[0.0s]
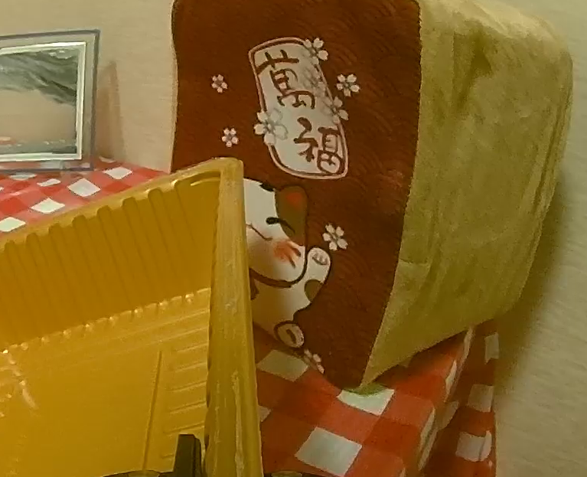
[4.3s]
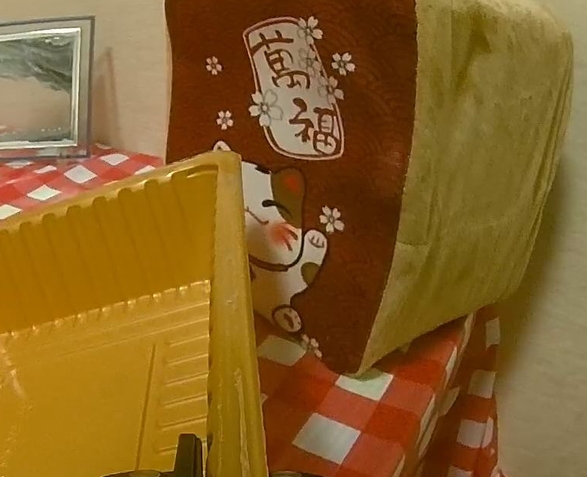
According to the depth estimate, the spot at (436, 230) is 11.5 inches from the camera.
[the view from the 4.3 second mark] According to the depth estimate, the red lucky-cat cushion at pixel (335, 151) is 11.9 inches from the camera.
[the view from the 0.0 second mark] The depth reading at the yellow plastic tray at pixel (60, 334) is 12.7 inches.
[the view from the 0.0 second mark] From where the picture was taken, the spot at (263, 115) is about 14.2 inches away.
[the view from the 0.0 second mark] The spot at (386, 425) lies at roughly 12.1 inches from the camera.
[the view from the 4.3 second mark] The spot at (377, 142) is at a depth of 10.8 inches.
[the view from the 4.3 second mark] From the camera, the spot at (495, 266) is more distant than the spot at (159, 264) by 2.7 inches.
